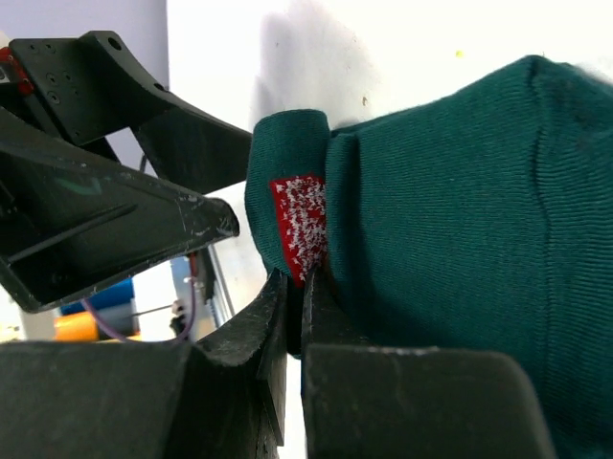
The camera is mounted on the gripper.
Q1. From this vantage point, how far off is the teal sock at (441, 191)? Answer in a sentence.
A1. It's 9.5 cm away.

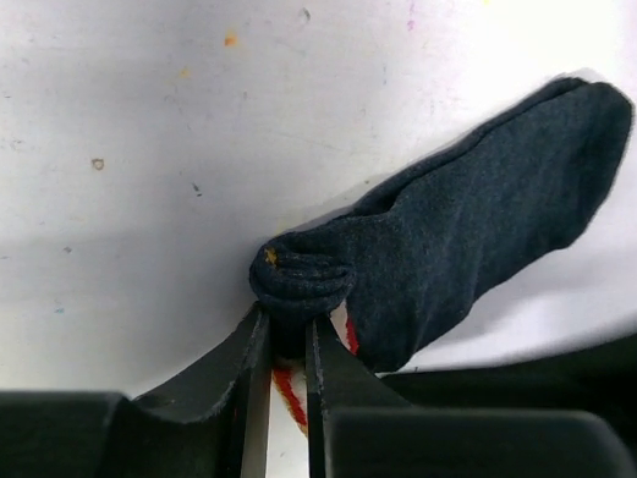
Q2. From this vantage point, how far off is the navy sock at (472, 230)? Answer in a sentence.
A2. It's 18.6 cm away.

